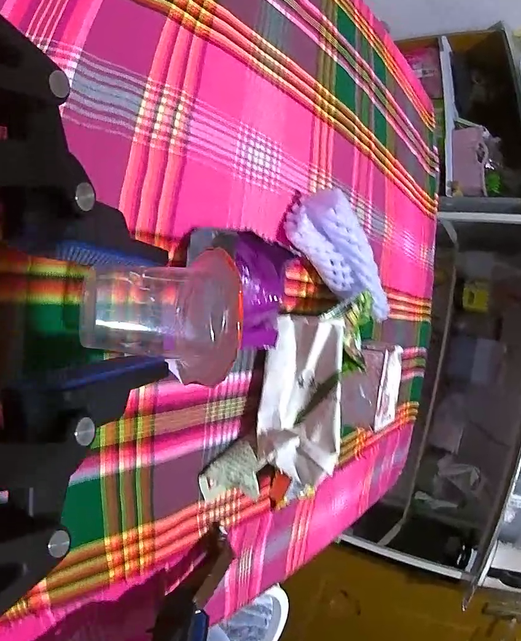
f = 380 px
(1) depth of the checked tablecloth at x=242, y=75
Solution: 18.3 cm
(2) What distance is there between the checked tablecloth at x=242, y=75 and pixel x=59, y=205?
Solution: 16.4 cm
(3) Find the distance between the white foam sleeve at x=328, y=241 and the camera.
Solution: 22.6 cm
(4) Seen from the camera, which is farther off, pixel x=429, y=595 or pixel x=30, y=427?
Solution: pixel x=429, y=595
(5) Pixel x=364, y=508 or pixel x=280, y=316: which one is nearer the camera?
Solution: pixel x=280, y=316
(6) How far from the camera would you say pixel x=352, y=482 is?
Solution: 36.7 cm
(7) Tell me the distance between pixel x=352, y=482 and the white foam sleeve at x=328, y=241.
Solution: 26.8 cm
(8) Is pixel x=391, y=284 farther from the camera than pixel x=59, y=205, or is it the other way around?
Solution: pixel x=391, y=284
